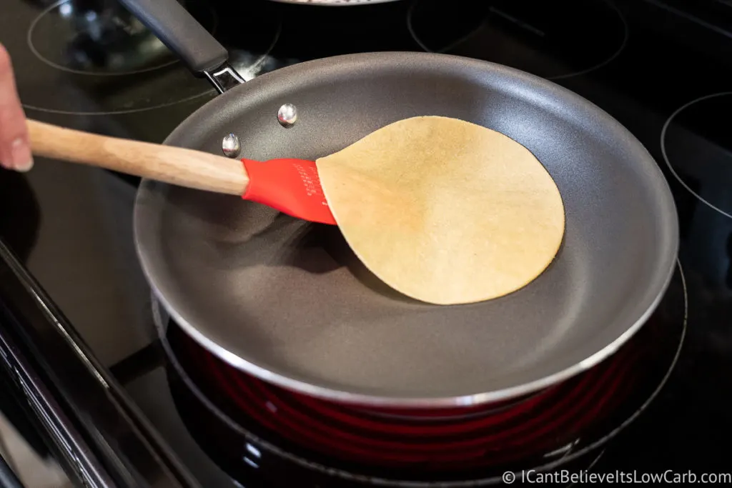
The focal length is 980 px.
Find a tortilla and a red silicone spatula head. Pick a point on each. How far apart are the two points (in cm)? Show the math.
Tortilla: at (445, 210), depth ≈ 58.5 cm
Red silicone spatula head: at (288, 188), depth ≈ 55.3 cm
Difference in the image plane ≈ 9.1 cm
Depth difference = 58.5 − 55.3 = 3.2 cm
Total distance = √(difference in the image plane² + depth difference²) = √(9.1² + 3.2²) = 9.6 cm
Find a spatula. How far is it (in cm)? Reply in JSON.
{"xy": [192, 168], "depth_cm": 51.9}
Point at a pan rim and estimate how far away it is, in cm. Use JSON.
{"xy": [430, 402], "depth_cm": 44.7}
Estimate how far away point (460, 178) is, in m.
0.61
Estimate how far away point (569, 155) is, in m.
0.60
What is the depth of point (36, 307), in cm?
50.8
